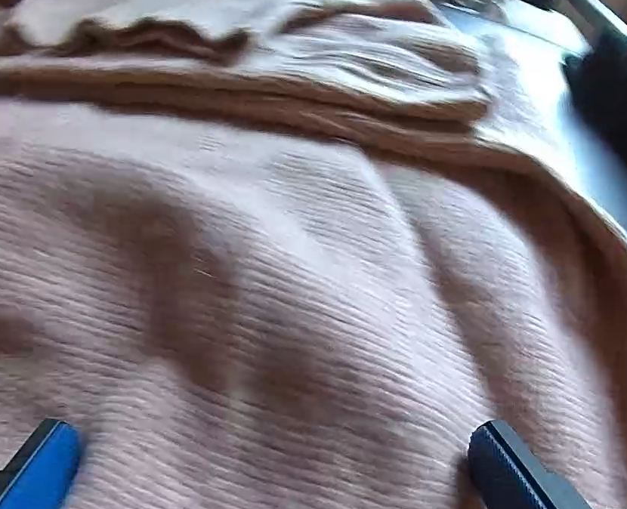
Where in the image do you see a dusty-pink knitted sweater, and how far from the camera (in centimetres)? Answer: (215, 284), 12.4 cm
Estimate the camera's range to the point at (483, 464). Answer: 9.7 cm.
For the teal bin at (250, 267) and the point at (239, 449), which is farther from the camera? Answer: Can't see any teal bin.
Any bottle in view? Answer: No.
